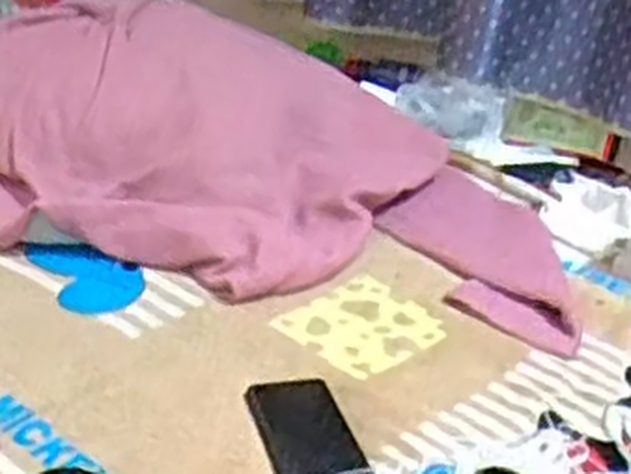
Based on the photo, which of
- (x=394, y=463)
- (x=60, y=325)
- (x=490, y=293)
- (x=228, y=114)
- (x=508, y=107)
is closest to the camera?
(x=394, y=463)

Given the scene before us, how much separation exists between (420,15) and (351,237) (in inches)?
21.55

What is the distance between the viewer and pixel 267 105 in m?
1.305

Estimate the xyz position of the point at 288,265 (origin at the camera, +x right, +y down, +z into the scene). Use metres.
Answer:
(-0.029, 0.030, 1.102)

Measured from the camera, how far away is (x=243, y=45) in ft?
4.400

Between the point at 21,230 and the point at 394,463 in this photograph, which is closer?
the point at 394,463

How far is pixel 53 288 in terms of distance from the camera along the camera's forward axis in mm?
1048

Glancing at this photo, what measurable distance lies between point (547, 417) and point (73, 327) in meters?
0.442

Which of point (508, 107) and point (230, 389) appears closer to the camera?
point (230, 389)

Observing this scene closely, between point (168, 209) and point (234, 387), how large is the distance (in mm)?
226

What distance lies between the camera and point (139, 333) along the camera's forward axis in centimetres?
99.4

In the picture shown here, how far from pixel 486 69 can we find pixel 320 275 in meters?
0.504

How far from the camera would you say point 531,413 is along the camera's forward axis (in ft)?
3.179

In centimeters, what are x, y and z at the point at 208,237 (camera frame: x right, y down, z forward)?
(-11.2, 0.1, 108.6)

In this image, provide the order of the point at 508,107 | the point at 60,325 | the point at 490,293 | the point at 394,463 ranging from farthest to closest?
the point at 508,107 → the point at 490,293 → the point at 60,325 → the point at 394,463

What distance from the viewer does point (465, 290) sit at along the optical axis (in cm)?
114.0

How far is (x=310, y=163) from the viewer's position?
1.310m

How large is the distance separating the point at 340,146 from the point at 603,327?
39.9 cm

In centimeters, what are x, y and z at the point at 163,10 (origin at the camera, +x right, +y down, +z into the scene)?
(-20.1, -30.1, 136.7)

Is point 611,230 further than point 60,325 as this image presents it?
Yes

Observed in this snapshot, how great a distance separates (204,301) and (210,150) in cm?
25.0

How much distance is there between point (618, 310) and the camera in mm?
1157

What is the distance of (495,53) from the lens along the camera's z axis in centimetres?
146.0
